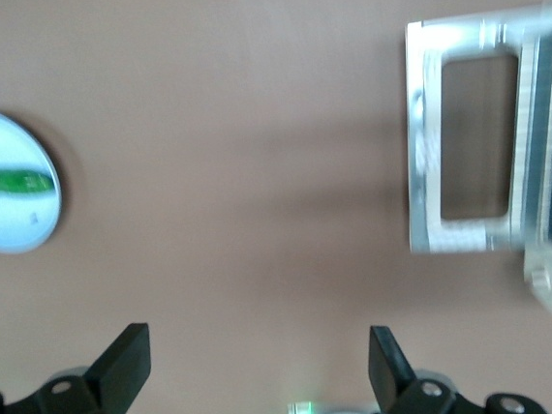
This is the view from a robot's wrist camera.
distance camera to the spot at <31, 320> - 27.4 inches
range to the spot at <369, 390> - 25.6 inches
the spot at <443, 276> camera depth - 22.2 inches
